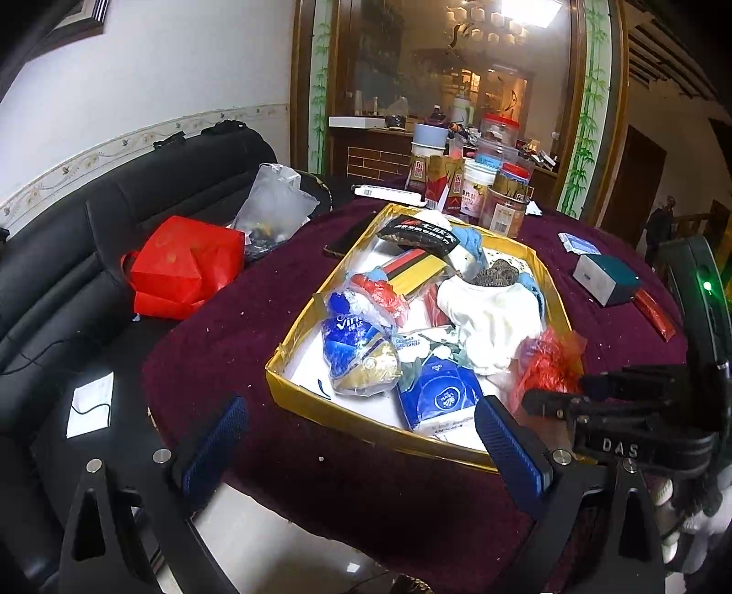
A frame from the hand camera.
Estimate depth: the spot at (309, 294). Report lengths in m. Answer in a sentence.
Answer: The range from the camera to the spot at (309, 294) is 0.29 metres.
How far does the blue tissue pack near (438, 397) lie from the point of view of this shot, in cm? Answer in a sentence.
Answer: The z-distance from the camera to the blue tissue pack near (438, 397) is 17 centimetres.
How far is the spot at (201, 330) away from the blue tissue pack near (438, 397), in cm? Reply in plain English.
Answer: Straight-line distance, the spot at (201, 330) to the blue tissue pack near (438, 397): 21 centimetres.
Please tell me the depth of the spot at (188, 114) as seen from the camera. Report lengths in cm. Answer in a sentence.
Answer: The depth of the spot at (188, 114) is 88 centimetres.
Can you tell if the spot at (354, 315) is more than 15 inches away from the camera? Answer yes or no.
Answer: no
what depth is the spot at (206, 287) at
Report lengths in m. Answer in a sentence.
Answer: The camera sees the spot at (206, 287) at a depth of 0.63 metres.
